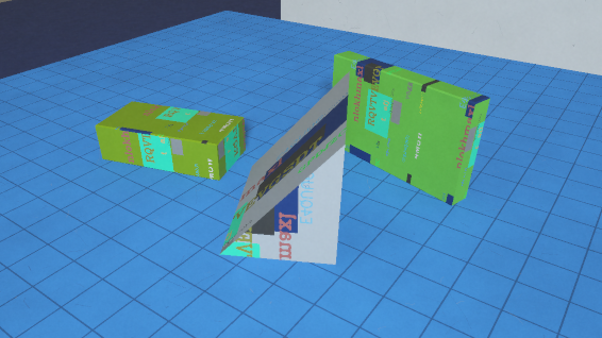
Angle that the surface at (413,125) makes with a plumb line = 0 deg
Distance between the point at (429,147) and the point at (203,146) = 5.4 inches
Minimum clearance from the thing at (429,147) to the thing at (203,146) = 2.5 inches
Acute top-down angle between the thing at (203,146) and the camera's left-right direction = 17 deg
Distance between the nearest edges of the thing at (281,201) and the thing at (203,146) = 0.5 inches
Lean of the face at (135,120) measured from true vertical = 90 deg
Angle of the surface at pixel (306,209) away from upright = 0 deg
